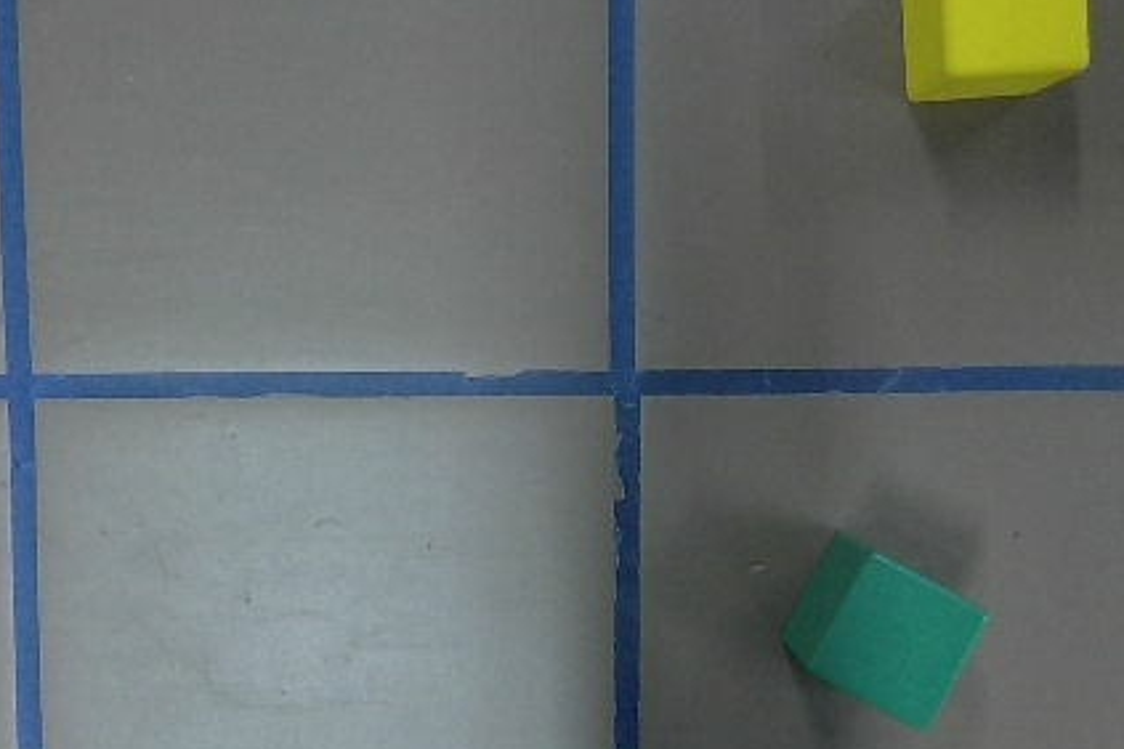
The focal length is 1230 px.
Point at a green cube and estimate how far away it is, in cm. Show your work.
Location: (880, 630)
Edge pixels: (806, 591), (958, 673)
Size in pixels = √((958 - 806)² + (673 - 591)²) = 173 px
Actual size ≈ 6.1 cm
Depth = focal length × actual size / size in pixels = 1230 × 6.1 / 173 = 43.4 cm
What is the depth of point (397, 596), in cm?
49.1
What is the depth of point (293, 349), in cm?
48.5
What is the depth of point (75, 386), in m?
0.49
